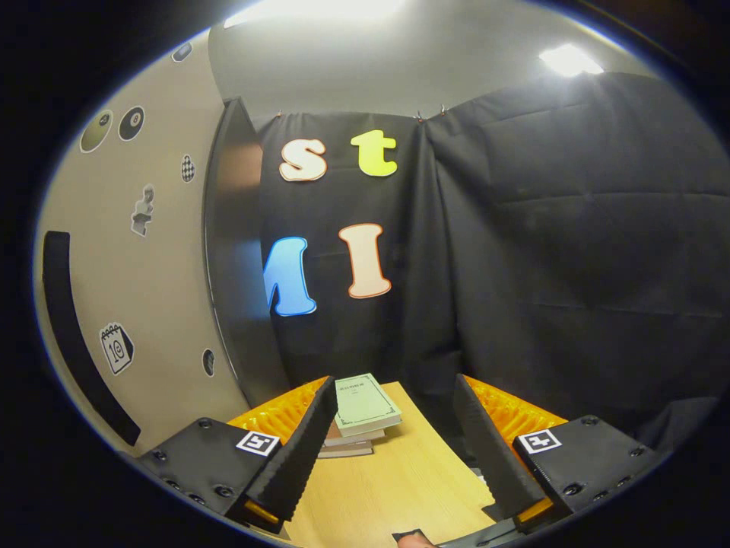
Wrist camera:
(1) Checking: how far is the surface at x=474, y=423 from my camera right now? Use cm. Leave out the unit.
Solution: 8.7
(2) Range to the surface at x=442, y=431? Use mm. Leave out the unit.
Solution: 828
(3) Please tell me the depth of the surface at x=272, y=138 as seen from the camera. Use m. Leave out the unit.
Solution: 0.856
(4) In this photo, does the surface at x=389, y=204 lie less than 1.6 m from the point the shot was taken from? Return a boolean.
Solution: True
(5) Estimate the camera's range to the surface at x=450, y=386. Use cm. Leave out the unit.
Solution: 86.6
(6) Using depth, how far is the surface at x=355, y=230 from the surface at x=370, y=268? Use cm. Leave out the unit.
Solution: 17.4
